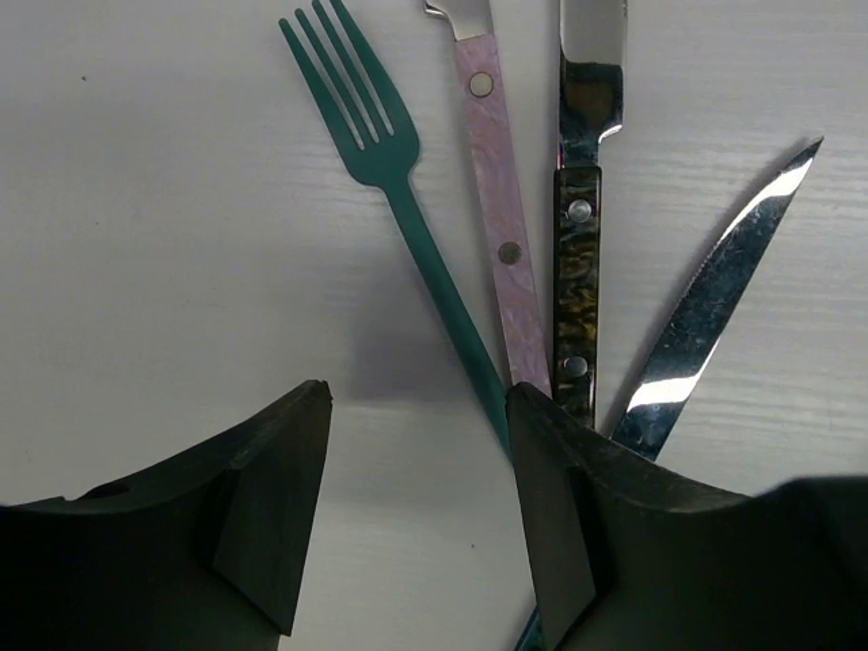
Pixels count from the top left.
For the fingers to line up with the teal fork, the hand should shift 10 millimetres left.
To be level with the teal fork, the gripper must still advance 54 millimetres.
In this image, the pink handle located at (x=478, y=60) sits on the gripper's right.
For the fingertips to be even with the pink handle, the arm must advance 65 millimetres.
